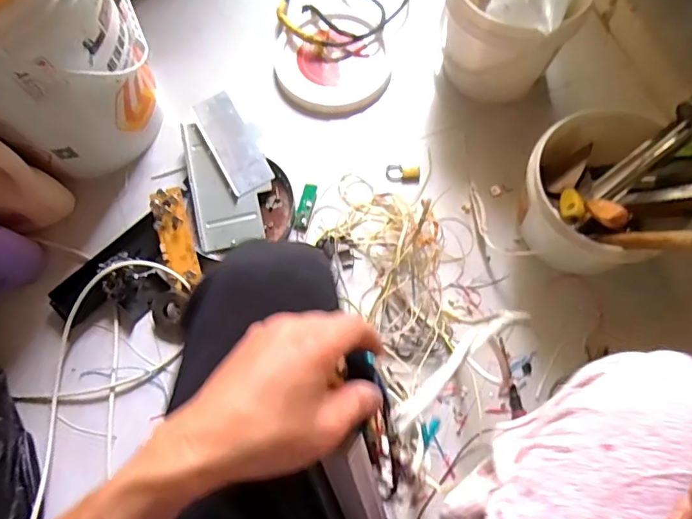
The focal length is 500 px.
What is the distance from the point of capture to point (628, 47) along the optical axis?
92.5cm

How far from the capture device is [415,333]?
0.791 meters

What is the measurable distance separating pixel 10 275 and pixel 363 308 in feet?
1.893

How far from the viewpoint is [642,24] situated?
0.891 m

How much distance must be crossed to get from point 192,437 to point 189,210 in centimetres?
63.7

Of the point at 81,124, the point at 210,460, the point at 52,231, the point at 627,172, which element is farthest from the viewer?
the point at 52,231

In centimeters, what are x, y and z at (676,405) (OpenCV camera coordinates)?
(23.6, 10.4, 35.4)

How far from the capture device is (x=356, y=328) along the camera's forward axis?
324 mm

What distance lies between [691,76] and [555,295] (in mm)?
491

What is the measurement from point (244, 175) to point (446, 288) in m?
0.392

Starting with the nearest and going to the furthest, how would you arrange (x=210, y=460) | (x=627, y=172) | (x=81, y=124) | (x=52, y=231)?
(x=210, y=460)
(x=627, y=172)
(x=81, y=124)
(x=52, y=231)

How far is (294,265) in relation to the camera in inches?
16.42

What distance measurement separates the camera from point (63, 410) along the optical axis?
2.557 feet

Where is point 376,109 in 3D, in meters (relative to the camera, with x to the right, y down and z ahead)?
(0.058, -0.282, 0.941)

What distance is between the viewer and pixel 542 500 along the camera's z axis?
1.203 feet

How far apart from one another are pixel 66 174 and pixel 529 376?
82.4 cm

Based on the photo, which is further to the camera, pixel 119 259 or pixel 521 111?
pixel 521 111

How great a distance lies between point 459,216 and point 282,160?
1.056 ft

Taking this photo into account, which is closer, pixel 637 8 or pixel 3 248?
pixel 3 248

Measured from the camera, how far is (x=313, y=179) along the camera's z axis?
0.881 metres

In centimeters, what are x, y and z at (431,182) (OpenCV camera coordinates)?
(15.1, -13.5, 87.7)

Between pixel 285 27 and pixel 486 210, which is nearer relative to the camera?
pixel 486 210

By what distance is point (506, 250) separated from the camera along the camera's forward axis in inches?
32.53
